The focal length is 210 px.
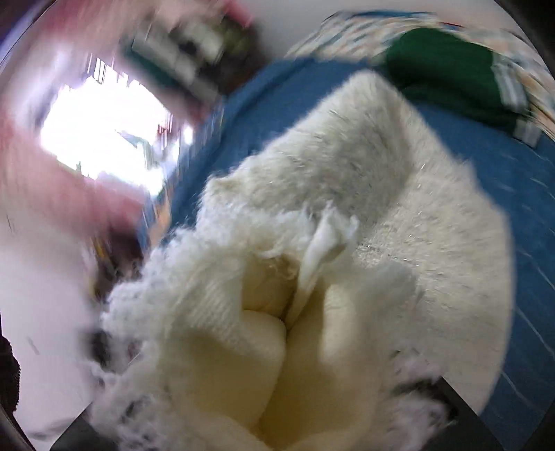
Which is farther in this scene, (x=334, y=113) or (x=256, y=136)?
(x=256, y=136)

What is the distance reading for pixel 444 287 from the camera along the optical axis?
124 millimetres

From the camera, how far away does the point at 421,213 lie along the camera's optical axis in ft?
0.502

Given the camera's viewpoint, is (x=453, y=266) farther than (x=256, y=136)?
No

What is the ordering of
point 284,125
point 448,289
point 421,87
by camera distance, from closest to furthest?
point 448,289 → point 421,87 → point 284,125

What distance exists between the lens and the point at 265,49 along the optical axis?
4.046ft

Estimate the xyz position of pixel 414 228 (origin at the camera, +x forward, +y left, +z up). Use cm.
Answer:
(15.4, -11.5, 0.3)

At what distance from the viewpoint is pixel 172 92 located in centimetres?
127.2

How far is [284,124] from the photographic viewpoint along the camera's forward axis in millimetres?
316

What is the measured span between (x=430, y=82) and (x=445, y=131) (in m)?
0.100

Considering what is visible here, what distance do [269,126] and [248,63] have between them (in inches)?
68.93

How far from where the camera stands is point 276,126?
325mm

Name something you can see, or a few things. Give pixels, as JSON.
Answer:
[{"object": "blue striped bedspread", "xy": [513, 166]}, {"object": "bright window", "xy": [103, 135]}, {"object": "checked quilt", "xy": [350, 31]}, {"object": "fluffy cream woven garment", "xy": [364, 194]}]

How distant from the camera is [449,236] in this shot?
0.441ft

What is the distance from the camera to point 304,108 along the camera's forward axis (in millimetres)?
308

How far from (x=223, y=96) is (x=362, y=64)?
1.625 m

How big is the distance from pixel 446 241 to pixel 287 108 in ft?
1.067

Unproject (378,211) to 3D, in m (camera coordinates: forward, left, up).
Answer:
(0.171, -0.087, 0.017)
